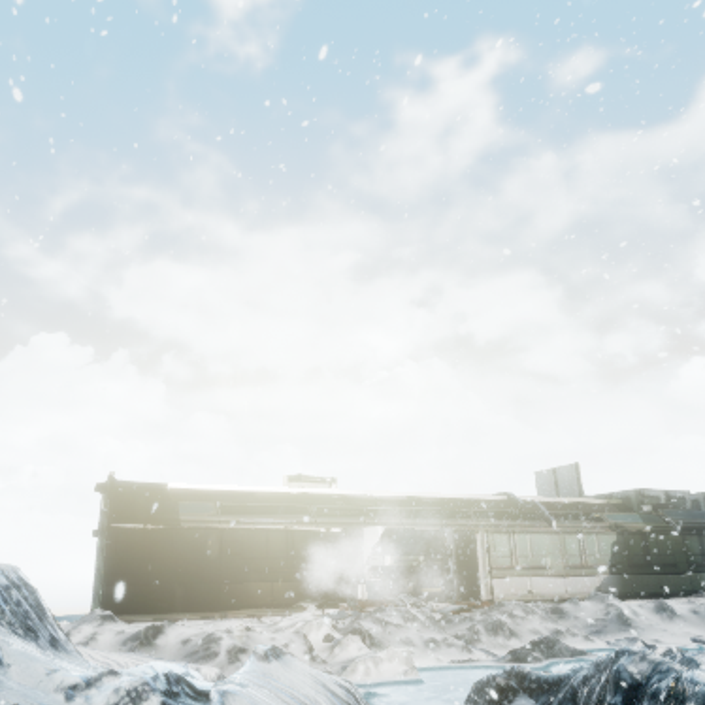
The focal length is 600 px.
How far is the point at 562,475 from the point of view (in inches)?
1402

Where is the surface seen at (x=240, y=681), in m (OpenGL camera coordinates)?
(-1.14, -3.35, -5.78)

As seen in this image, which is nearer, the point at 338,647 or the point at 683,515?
the point at 338,647

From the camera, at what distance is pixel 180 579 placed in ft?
61.4

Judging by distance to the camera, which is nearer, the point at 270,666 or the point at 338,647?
the point at 270,666

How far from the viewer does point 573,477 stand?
1371 inches

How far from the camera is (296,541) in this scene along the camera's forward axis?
20728mm

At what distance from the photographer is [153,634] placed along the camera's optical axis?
13.8 metres

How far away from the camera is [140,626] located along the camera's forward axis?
15.6 metres

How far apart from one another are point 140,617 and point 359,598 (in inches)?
302

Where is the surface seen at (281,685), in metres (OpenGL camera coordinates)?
(-0.75, -3.53, -6.04)

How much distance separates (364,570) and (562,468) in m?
18.8

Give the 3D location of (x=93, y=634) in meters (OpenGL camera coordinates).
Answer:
(-6.28, -6.93, -13.78)

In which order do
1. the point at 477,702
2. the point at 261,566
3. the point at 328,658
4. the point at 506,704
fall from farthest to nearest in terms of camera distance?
the point at 261,566 → the point at 328,658 → the point at 477,702 → the point at 506,704

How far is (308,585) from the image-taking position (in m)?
20.4

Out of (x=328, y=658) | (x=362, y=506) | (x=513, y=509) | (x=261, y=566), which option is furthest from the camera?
(x=513, y=509)

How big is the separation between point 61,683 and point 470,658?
1217cm

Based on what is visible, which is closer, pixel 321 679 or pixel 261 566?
pixel 321 679

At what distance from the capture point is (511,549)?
79.7 ft

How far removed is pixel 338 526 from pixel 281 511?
5.33 m

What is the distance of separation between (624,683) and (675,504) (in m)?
26.8

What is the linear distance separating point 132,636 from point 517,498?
1945 centimetres

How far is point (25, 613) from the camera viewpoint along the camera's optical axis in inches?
318
